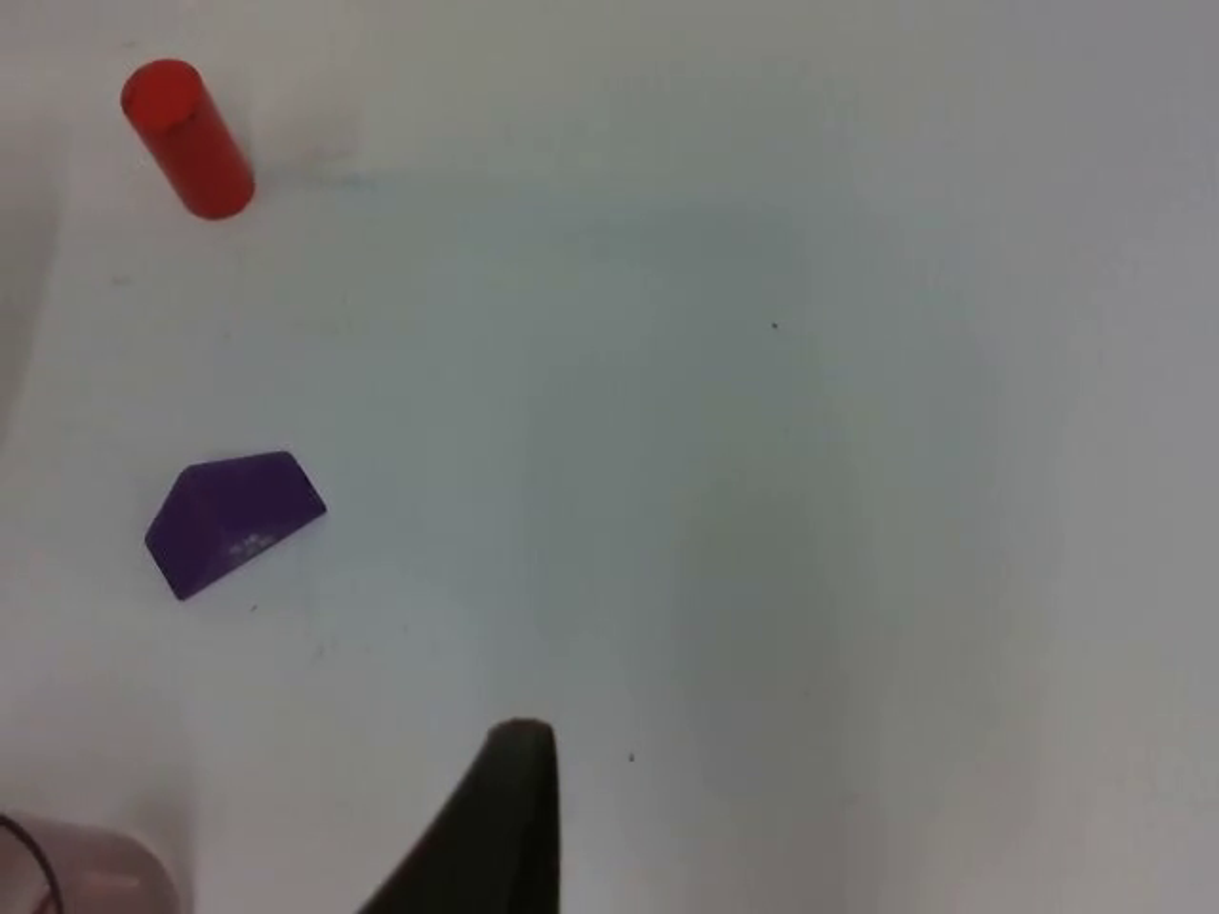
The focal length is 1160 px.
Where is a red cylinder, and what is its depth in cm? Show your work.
Pixel: (187, 139)
Opposite edges: (146, 66), (230, 215)
Apparent span = sqrt((230 - 146)^2 + (215 - 66)^2) = 171 px
Physical span ≈ 6.3 cm
Distance from the camera = focal length * physical span / apparent span = 1160 * 6.3 / 171 = 42.7 cm
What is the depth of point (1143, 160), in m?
0.464
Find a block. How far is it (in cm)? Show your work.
Pixel: (233, 520)
Opposite edges: (152, 555), (297, 464)
Apparent span = sqrt((297 - 152)^2 + (555 - 464)^2) = 171 px
Physical span ≈ 5.9 cm
Distance from the camera = focal length * physical span / apparent span = 1160 * 5.9 / 171 = 40.0 cm
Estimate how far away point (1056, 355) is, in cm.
43.5
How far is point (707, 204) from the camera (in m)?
0.461
